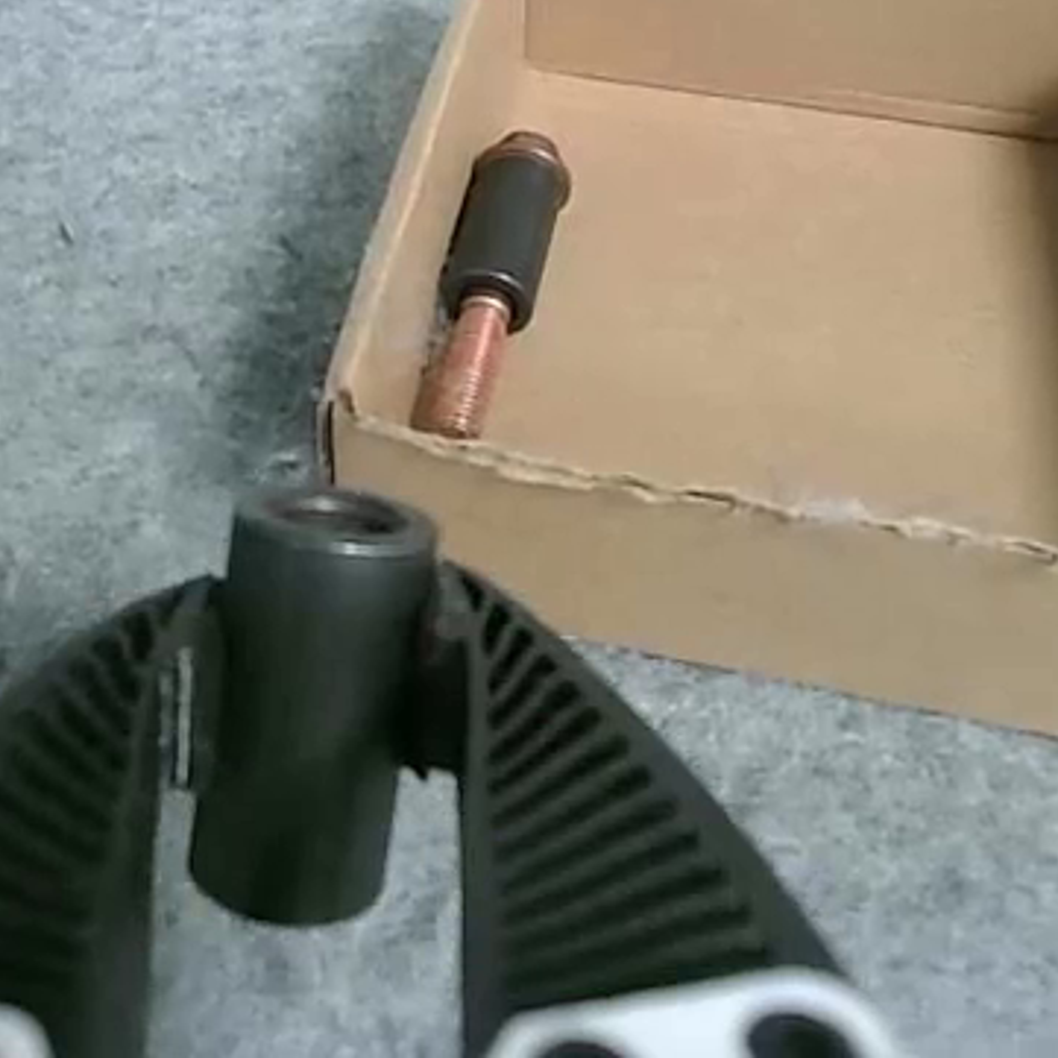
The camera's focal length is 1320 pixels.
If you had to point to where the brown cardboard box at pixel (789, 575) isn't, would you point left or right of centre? left
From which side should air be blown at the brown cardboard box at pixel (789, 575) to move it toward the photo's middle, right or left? right
